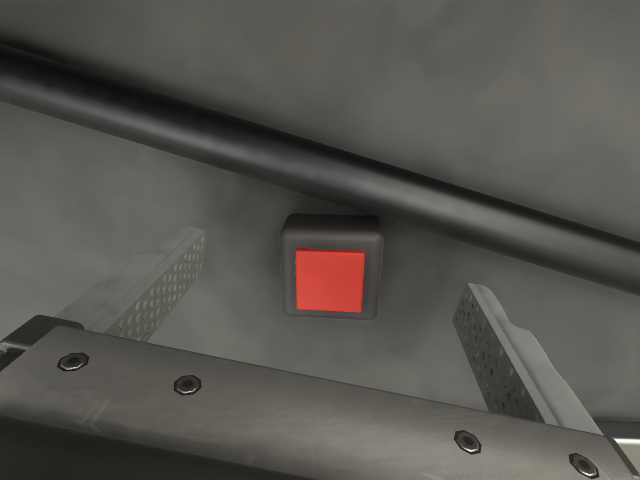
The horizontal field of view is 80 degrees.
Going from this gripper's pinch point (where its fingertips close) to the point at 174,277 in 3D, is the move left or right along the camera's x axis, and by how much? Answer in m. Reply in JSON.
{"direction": "left", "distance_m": 0.056}

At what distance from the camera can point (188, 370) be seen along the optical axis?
0.231ft

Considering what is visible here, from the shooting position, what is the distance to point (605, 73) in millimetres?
151

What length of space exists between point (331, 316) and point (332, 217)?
0.150ft

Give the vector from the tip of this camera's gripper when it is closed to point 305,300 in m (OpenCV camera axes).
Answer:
(-0.011, 0.012, 0.006)

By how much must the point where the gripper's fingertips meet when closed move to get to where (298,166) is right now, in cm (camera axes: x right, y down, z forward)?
(-1.4, -4.5, -1.1)

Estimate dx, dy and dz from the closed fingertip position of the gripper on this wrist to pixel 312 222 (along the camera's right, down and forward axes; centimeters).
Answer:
(-0.8, -2.3, 0.6)

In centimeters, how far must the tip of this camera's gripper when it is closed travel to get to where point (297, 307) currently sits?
2.3

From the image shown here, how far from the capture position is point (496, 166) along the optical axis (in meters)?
0.168

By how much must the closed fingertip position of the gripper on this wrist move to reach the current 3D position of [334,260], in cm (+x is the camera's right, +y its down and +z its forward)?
(0.1, -0.7, -0.3)

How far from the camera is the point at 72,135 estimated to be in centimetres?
17.8

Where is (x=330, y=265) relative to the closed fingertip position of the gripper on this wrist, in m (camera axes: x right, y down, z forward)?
(-0.001, -0.005, -0.002)

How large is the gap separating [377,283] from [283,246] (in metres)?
0.044

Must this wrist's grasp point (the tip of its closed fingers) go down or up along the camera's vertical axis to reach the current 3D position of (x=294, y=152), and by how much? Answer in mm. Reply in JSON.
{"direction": "up", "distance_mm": 50}

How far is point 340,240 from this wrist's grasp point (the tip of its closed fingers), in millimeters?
16

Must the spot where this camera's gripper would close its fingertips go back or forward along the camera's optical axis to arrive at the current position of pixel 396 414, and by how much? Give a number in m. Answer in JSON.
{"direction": "back", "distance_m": 0.093}

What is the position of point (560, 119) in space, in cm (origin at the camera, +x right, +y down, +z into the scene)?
(10.1, -5.0, 15.9)

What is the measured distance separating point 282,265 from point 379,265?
42 millimetres

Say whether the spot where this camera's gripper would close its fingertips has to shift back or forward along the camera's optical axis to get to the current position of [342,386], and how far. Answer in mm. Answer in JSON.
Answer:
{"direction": "back", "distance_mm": 89}

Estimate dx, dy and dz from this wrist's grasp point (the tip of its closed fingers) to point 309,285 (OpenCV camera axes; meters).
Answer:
(-0.010, 0.004, 0.002)
